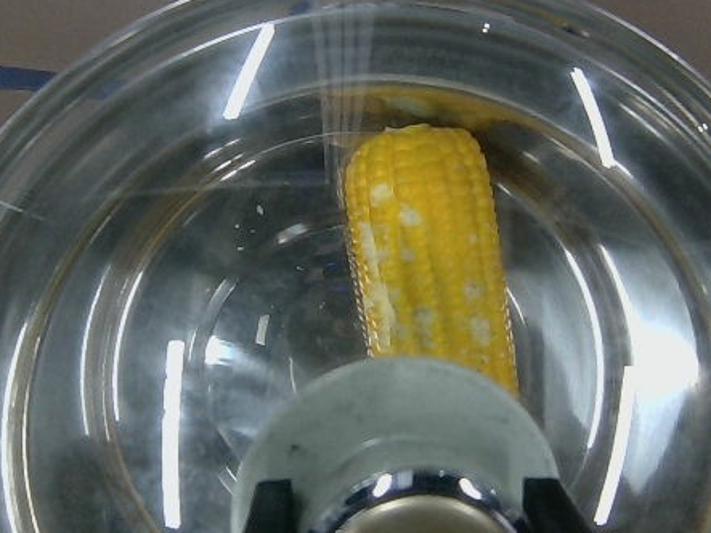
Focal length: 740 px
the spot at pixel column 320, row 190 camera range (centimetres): 27.0
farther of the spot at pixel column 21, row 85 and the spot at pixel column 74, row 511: spot at pixel column 21, row 85
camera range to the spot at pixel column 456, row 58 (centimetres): 20.6
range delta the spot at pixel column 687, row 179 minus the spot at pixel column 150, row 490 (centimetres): -5.2
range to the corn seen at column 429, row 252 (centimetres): 23.4
